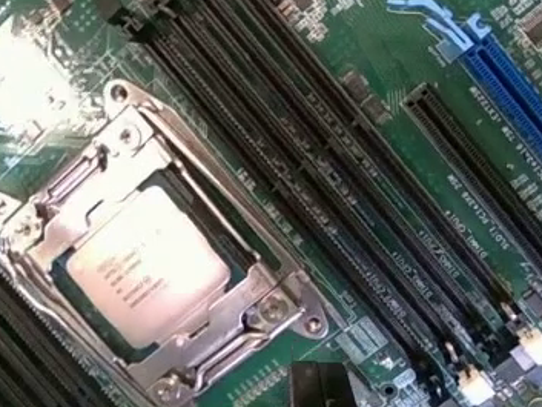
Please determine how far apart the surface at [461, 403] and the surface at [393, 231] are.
Roughly 0.052 metres.
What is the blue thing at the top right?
A blue expansion slot
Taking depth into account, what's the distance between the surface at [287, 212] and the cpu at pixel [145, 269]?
Straight line: 0.048 metres.
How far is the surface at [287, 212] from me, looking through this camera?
It's about 0.181 metres away.
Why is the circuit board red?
The circuit board isn't red; it is green.
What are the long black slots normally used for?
They normally hold memory modules, connecting them to the board.
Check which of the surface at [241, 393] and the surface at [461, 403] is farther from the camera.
The surface at [241, 393] is farther.
